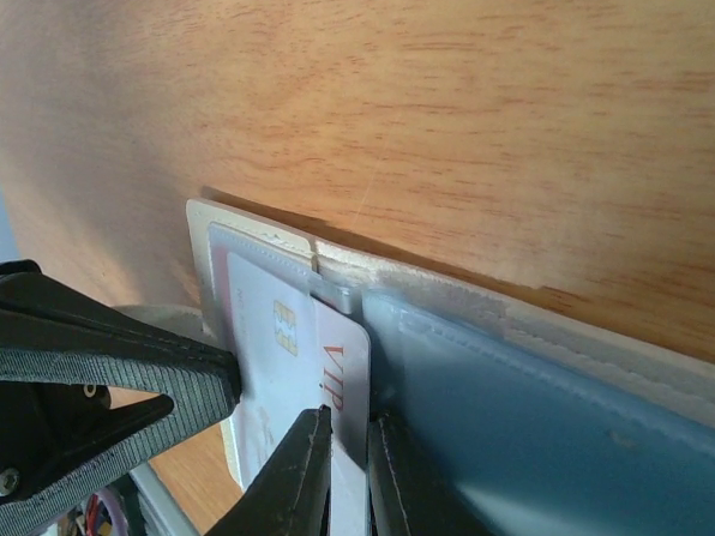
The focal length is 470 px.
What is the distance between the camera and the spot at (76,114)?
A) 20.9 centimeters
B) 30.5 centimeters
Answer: A) 20.9 centimeters
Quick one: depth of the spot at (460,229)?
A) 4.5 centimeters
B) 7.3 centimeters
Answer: B) 7.3 centimeters
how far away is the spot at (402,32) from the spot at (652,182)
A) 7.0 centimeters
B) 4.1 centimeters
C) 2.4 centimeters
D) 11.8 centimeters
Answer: B) 4.1 centimeters
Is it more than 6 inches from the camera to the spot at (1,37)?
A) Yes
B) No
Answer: A) Yes
